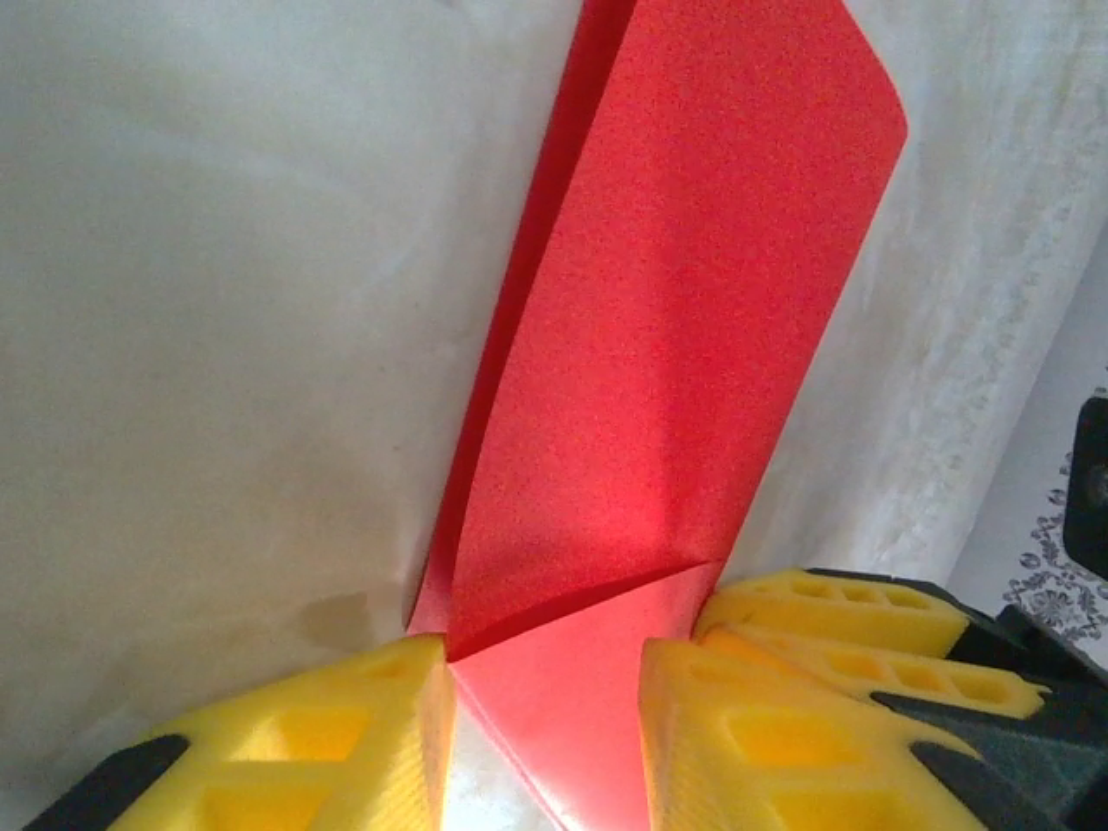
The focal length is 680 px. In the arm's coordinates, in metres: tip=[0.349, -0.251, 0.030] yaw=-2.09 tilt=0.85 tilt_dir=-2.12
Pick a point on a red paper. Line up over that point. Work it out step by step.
Red paper: at (745, 139)
Going straight down, the gripper lands at: (489, 629)
Offset right in the image: about 0.054 m
Offset up in the image: about 0.064 m
Image right, in the arm's axes = (cos(yaw), sin(yaw)) = (cos(-2.09), sin(-2.09)) = (-0.496, -0.868)
Image up, in the arm's axes = (-sin(yaw), cos(yaw)) = (0.868, -0.496)
Move = offset right * image right + offset up * image up = 0.054 * (-0.496, -0.868) + 0.064 * (0.868, -0.496) = (0.029, -0.079) m
Goal = tip + move = (0.349, -0.251) + (0.029, -0.079) = (0.378, -0.330) m
Distance to move = sqrt(0.029^2 + (-0.079)^2) = 0.084 m
Lined up to begin with (within 0.02 m)? 0.084 >= 0.02, so no
